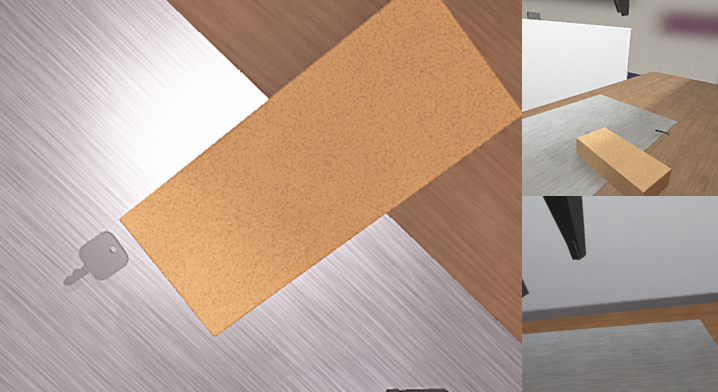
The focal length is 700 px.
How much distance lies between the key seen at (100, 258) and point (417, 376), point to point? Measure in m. 0.207 metres
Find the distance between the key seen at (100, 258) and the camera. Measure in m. 0.423 metres
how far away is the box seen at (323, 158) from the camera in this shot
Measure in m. 0.370 metres
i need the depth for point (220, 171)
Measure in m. 0.373 metres
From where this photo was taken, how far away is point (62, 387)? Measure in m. 0.440 metres
